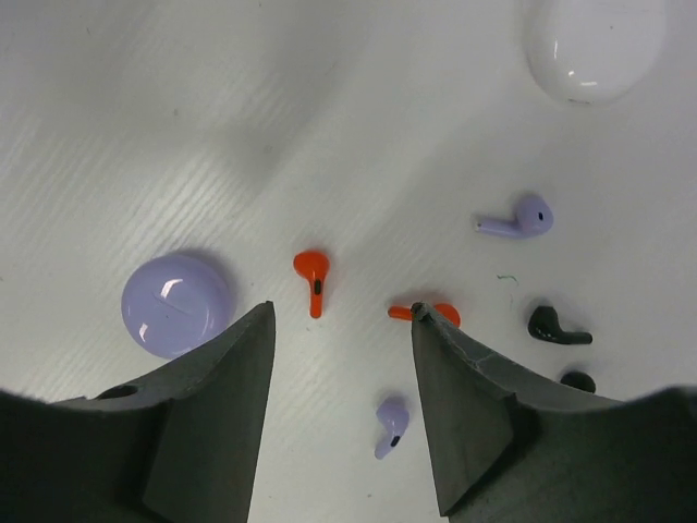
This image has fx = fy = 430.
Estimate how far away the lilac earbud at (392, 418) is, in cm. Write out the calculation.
Actual span ≈ 2.6 cm
Opposite edges: (391, 450), (393, 395)
Span in pixels = √((393 - 391)² + (450 - 395)²) = 55 px
Depth = focal length · actual span / span in pixels = 430 · 2.6 / 55 = 20.3 cm
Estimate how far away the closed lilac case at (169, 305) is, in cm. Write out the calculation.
Actual span ≈ 4.8 cm
Opposite edges: (126, 327), (222, 279)
Span in pixels = √((222 - 126)² + (327 - 279)²) = 107 px
Depth = focal length · actual span / span in pixels = 430 · 4.8 / 107 = 19.3 cm
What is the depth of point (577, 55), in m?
0.16
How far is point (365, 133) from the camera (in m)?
0.18
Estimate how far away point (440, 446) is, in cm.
10.4
